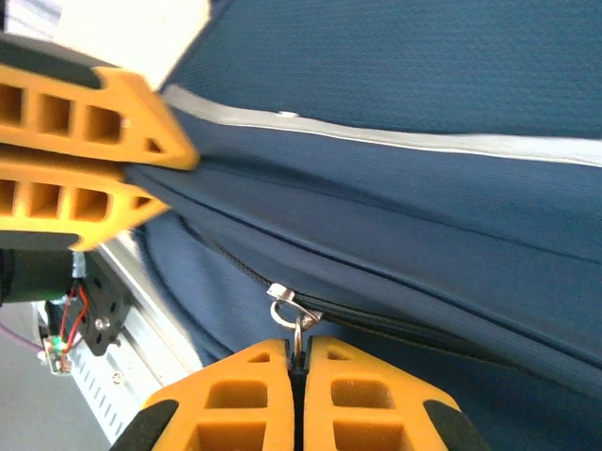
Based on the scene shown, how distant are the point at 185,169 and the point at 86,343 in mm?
311

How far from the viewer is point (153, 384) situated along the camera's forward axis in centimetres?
30.5

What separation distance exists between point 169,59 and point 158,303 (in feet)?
0.729

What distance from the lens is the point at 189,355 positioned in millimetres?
288

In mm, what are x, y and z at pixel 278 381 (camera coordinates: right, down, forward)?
(-4, 29, 69)

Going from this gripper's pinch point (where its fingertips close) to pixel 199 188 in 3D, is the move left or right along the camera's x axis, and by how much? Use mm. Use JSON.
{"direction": "left", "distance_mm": 32}

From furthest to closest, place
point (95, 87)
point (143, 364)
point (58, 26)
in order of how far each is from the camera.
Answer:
point (58, 26)
point (143, 364)
point (95, 87)

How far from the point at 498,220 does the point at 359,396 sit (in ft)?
0.175

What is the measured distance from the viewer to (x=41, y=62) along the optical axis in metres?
0.092

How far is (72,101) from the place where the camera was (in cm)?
9.9

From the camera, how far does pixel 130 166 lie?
0.118 m

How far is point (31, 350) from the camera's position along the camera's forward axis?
0.423 m

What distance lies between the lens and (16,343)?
0.444 m

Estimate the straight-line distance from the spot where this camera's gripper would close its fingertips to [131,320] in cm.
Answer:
28.7

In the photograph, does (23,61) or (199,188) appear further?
(199,188)

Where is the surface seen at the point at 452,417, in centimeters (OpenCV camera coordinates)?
(2.4, 3.1, 5.8)

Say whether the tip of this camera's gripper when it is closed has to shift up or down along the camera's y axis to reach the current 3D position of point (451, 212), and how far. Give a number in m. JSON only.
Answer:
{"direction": "up", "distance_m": 0.037}

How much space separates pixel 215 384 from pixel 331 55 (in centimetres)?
10.9

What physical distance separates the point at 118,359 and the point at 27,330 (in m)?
0.184

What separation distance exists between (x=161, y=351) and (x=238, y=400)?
26.5 centimetres

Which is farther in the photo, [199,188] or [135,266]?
[135,266]

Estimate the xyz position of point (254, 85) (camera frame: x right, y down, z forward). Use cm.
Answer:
(-1.7, -5.4, 14.4)

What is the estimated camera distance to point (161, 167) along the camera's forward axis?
0.122 meters

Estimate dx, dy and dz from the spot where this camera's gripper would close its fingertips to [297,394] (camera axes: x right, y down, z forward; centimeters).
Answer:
(-0.1, -0.2, -2.6)

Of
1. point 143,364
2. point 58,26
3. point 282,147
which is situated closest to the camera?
point 282,147

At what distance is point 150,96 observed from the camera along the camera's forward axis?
0.113m
